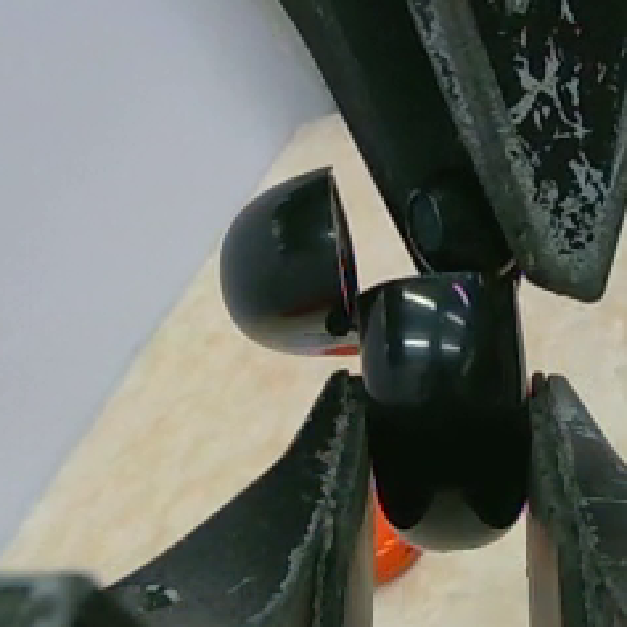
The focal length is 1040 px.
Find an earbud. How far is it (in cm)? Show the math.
Pixel: (287, 257)
Opposite edges: (289, 181), (289, 353)
Size in the image = 353 - 181 = 172 px
Actual size: about 2.2 cm
Depth = focal length * actual size / size in the image = 1040 * 2.2 / 172 = 13.3 cm
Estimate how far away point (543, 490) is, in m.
0.123
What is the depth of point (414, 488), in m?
0.123
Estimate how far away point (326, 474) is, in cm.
10.9
